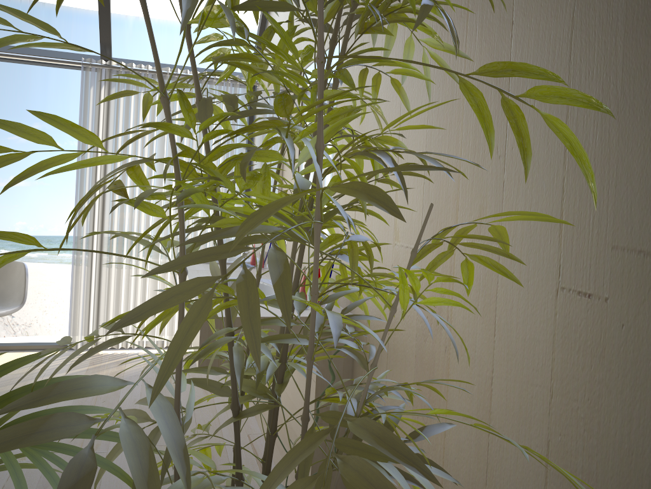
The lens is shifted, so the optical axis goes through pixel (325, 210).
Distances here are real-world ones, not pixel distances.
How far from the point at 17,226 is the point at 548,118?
14.6m

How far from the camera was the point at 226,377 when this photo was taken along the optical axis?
0.87m

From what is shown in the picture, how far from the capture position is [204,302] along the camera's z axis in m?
0.44

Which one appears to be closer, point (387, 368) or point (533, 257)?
point (533, 257)

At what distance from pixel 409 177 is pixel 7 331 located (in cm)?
1411

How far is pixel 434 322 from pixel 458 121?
1.63ft

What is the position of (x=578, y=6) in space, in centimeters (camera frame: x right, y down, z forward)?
(43, -35, 97)

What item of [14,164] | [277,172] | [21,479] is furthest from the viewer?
[14,164]

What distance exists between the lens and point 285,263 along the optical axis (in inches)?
19.1

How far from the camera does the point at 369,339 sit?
1.83m

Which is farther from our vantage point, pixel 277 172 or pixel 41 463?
pixel 277 172

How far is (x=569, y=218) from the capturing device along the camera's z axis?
3.15 feet

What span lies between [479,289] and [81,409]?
32.5 inches

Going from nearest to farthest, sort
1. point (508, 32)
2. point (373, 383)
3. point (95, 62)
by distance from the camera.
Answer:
point (373, 383) < point (508, 32) < point (95, 62)

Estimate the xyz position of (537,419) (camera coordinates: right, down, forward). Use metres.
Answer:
(0.38, 0.38, 1.02)

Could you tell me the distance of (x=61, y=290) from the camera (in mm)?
13519

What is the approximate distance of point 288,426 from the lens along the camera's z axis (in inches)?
89.7

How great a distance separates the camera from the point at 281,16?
358 centimetres

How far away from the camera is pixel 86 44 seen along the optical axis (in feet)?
44.5

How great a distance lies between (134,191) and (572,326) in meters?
3.64

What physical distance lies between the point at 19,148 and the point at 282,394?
12921 mm

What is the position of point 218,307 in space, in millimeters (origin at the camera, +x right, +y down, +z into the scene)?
(-138, 124, 727)

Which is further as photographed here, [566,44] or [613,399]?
[566,44]
